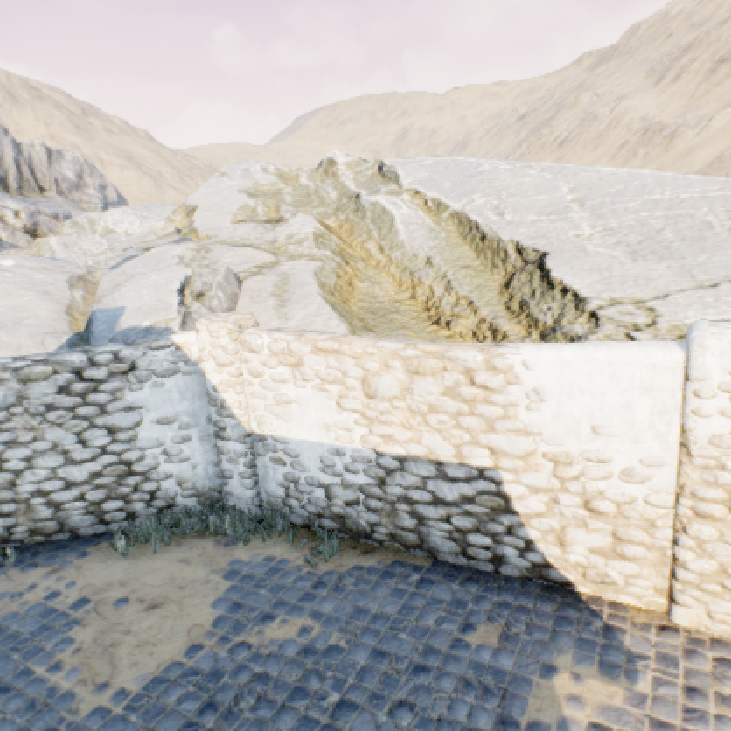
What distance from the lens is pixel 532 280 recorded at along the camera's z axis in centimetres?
975

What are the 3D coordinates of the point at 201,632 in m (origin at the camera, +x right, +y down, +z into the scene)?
(-1.92, 3.13, 6.62)

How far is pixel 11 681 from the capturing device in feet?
20.3

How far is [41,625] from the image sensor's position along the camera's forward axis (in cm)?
701

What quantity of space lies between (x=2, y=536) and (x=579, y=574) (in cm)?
845

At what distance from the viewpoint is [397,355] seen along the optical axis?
694 cm

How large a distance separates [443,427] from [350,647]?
2699mm

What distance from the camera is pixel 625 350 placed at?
18.6 feet

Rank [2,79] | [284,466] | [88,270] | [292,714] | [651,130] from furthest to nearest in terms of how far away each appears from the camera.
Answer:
[2,79]
[651,130]
[88,270]
[284,466]
[292,714]

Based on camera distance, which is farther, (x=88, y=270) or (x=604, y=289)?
(x=88, y=270)

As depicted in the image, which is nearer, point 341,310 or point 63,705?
point 63,705

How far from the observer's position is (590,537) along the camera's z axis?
21.0 ft

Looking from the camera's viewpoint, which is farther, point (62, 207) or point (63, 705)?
point (62, 207)

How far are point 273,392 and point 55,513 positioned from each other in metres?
4.06

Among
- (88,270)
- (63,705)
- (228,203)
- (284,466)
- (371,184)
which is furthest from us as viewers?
(228,203)

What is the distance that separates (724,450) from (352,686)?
4.34m

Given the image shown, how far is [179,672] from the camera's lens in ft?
19.9

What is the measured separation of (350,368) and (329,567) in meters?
2.72

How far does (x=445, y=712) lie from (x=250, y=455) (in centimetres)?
457

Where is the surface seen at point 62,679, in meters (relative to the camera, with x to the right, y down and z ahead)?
(-3.28, 3.40, 6.13)

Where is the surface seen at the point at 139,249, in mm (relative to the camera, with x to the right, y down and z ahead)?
(-6636, -3418, 16520)

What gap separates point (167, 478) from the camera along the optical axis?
894 cm

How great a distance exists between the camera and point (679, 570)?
5869mm
